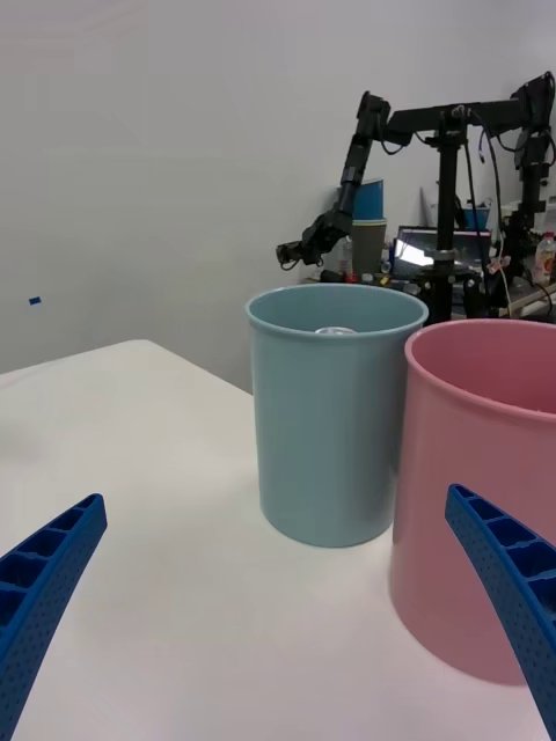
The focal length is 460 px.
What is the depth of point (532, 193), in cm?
84.2
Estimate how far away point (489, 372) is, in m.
0.376
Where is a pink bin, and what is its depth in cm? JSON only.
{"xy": [492, 474], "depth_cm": 25.6}
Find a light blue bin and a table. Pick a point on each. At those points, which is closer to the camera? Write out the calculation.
Light blue bin: at (331, 424), depth: about 37.7 cm
Table: at (150, 486), depth: about 53.0 cm
Compare the depths: 37.7 < 53.0
Closer to the camera: light blue bin
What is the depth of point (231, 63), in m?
1.486
